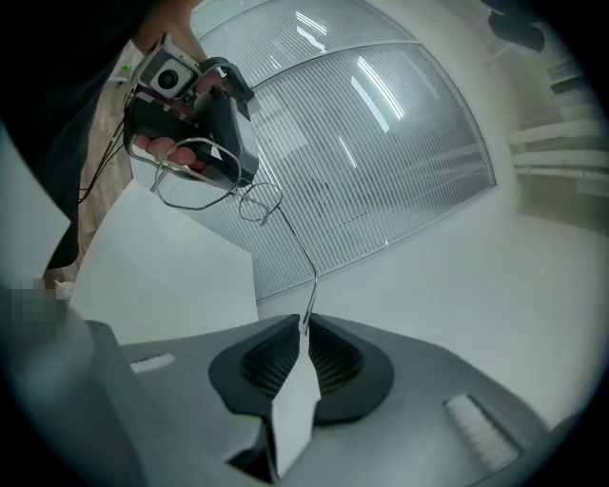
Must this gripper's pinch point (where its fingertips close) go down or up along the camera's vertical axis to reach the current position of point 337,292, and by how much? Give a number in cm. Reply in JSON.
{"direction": "down", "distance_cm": 18.1}

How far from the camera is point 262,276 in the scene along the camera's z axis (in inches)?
29.37

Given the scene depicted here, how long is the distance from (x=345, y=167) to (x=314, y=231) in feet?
1.057

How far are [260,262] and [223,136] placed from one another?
0.687m

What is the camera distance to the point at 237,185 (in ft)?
0.346

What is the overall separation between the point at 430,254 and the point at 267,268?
2.603ft

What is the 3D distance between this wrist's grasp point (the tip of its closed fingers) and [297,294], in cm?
63.4

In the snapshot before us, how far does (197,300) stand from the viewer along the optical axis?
1.223 feet

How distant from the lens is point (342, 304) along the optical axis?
0.596 m

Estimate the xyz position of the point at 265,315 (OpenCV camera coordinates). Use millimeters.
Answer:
(-215, 399, 711)

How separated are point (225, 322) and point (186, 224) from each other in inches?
14.94

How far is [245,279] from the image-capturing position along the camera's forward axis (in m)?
0.622

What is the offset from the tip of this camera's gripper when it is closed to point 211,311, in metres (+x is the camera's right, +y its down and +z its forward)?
(-0.302, 0.179, 0.294)

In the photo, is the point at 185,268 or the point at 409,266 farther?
the point at 409,266

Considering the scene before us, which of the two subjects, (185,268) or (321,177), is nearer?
(185,268)

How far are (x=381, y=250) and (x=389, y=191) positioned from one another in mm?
282

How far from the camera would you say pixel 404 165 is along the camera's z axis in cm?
55.3

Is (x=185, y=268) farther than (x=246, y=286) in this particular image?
No

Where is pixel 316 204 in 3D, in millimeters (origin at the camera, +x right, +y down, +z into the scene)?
(51, -169, 636)

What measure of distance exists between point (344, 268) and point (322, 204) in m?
0.319

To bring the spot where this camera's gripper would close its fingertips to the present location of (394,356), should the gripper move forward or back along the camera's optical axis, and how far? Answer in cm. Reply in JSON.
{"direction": "back", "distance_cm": 5.7}

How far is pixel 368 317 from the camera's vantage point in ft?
1.724

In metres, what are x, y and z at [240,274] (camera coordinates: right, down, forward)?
(-0.289, 0.147, 0.602)

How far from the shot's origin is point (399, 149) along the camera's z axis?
1.745 feet

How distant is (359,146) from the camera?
21.51 inches
